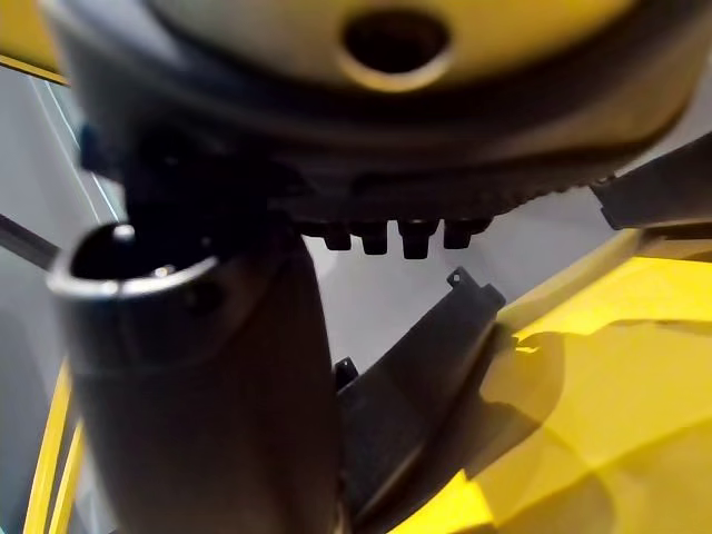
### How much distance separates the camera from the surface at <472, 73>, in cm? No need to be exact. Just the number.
5

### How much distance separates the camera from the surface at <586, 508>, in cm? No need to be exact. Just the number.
10

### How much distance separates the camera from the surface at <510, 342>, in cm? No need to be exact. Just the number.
18

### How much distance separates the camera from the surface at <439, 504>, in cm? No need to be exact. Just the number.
14

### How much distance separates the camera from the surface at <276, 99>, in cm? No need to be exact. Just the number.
5

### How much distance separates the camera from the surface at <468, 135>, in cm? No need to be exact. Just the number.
5

